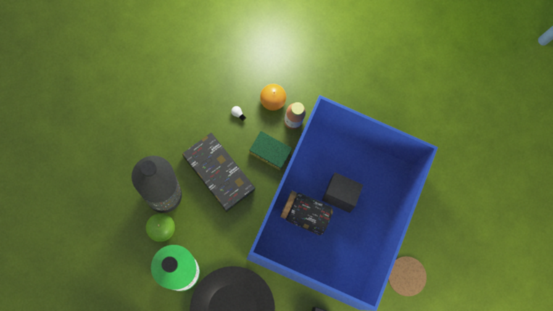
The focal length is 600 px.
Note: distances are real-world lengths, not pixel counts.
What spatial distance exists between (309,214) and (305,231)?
8.1cm

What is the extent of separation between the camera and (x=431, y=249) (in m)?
1.497

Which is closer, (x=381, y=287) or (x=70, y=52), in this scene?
(x=381, y=287)

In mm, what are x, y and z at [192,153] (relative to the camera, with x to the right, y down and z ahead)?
(-206, -4, 1469)

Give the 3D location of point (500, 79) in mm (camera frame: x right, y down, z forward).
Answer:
(609, -206, 1625)

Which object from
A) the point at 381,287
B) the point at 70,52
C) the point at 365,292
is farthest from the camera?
the point at 70,52

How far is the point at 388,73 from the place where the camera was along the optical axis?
5.258 ft

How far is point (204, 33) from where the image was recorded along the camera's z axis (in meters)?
1.586

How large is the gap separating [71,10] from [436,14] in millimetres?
986

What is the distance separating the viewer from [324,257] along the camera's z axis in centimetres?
146.7

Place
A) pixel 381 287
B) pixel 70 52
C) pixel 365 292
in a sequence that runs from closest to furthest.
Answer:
pixel 381 287 → pixel 365 292 → pixel 70 52

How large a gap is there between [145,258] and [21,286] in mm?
290

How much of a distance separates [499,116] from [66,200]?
113.9 cm

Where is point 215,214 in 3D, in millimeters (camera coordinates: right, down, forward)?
(-150, 146, 1474)

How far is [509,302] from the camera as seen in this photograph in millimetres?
1482

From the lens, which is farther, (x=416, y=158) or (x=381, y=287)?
(x=416, y=158)

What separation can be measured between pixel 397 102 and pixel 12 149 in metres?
0.988

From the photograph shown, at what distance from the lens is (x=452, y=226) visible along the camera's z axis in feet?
4.974

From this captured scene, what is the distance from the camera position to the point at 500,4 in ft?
5.517

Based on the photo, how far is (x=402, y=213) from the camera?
4.654ft

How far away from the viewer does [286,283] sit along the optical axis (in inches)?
57.00

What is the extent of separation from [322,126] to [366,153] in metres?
0.133

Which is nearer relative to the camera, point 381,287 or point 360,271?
point 381,287
